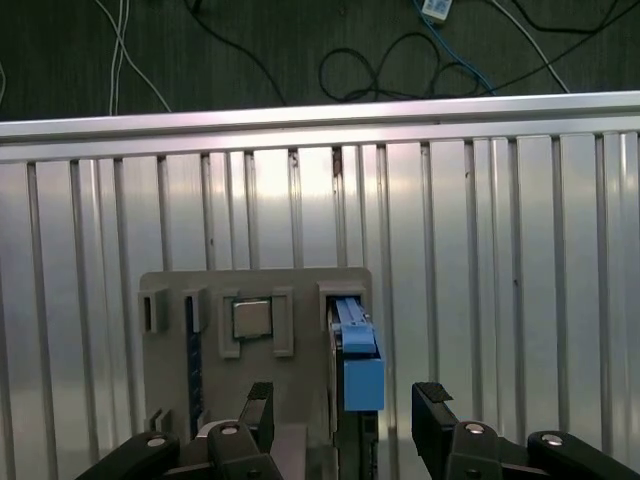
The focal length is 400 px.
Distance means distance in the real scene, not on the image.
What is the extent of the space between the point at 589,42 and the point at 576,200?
3.815 feet

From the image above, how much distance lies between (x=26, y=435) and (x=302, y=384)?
0.264m

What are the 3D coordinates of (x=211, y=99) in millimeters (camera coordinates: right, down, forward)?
(-320, -437, 1191)

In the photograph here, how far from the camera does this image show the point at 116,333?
36.4 centimetres

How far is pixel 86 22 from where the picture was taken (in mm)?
1192

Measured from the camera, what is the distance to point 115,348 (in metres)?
0.365

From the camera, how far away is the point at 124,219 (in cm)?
36.6

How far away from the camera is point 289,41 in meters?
1.183

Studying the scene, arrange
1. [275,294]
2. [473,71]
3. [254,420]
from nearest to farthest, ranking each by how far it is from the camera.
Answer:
[254,420] → [275,294] → [473,71]

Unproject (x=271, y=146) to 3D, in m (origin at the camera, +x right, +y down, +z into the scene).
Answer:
(-0.042, -0.089, 0.360)

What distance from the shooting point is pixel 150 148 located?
36.0 centimetres

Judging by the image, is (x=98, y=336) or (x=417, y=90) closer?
(x=98, y=336)

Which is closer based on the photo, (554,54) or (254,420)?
(254,420)

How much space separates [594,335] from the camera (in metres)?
0.364

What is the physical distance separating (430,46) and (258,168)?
1053mm

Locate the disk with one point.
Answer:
[358, 350]

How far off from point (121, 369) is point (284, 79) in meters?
1.028

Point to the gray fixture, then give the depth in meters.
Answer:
[300, 285], 0.354 meters

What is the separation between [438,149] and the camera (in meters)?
0.361
